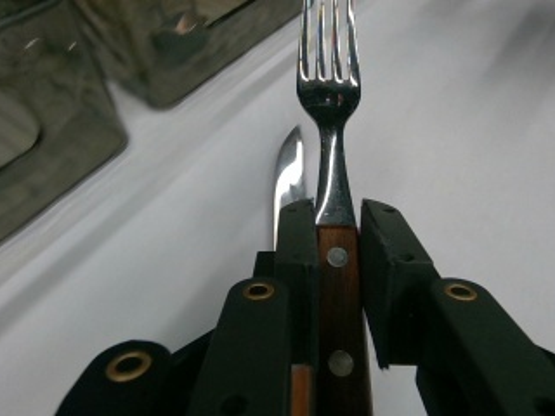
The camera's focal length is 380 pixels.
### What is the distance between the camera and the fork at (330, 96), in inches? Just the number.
4.8

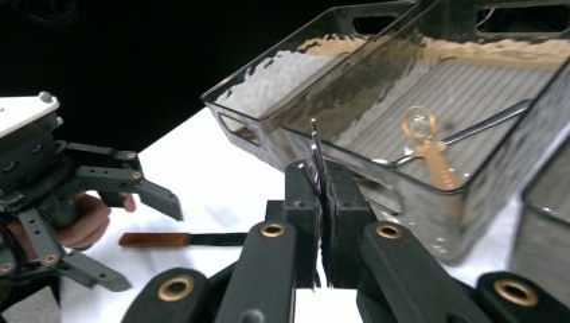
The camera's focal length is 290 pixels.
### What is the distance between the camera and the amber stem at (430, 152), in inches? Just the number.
10.0

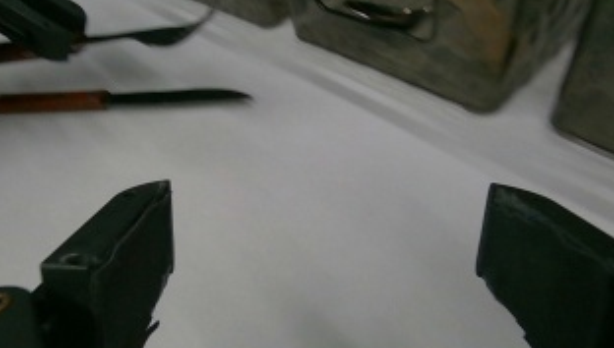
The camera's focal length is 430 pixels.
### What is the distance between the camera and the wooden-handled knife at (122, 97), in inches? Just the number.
11.2

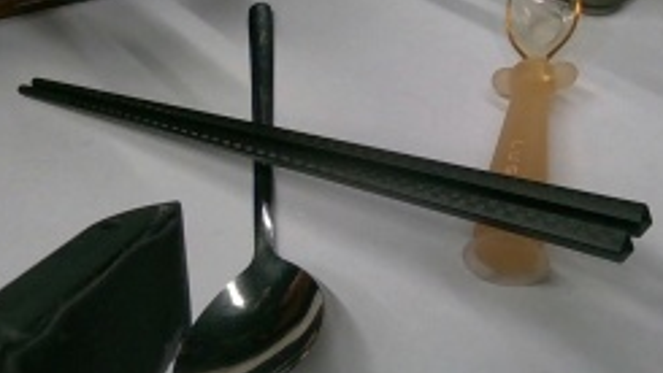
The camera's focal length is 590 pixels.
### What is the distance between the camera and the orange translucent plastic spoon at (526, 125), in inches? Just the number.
6.4

